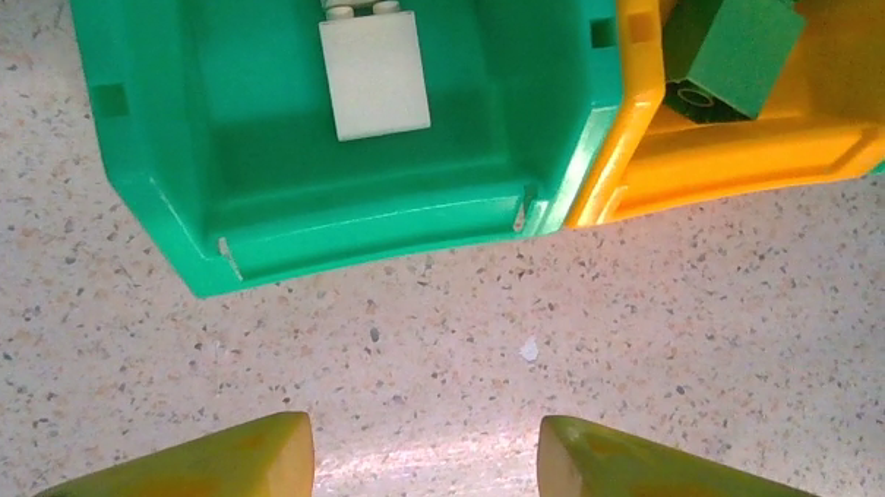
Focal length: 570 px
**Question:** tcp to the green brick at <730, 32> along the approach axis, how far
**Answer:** 0.133 meters in the pointing direction.

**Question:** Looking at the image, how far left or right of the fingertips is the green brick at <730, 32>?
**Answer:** 0.101 meters to the right to line up with the green brick at <730, 32>.

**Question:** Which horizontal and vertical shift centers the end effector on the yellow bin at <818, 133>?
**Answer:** Roughly 0.131 meters to the right and 0.017 meters up.

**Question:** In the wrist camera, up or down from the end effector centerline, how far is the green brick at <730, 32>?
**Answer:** Around 0.048 meters up, I think.

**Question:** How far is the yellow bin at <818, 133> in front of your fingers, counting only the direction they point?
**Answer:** 0.119 meters forward.

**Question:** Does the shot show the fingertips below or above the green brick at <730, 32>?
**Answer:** In the shot, the fingertips are below the green brick at <730, 32>.

